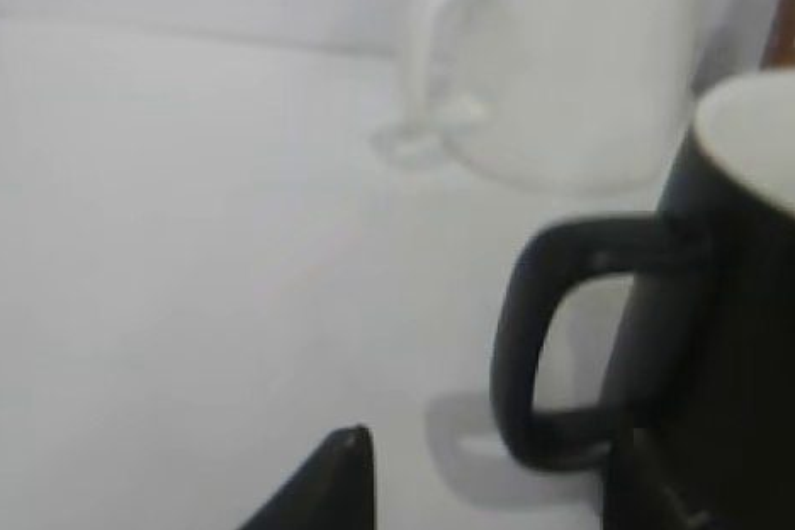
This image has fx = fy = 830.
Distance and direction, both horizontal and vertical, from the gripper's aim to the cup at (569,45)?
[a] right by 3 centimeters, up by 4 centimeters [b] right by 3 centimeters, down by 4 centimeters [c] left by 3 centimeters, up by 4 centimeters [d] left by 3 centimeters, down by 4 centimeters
a
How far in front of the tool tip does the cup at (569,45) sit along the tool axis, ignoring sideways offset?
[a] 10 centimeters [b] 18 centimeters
b
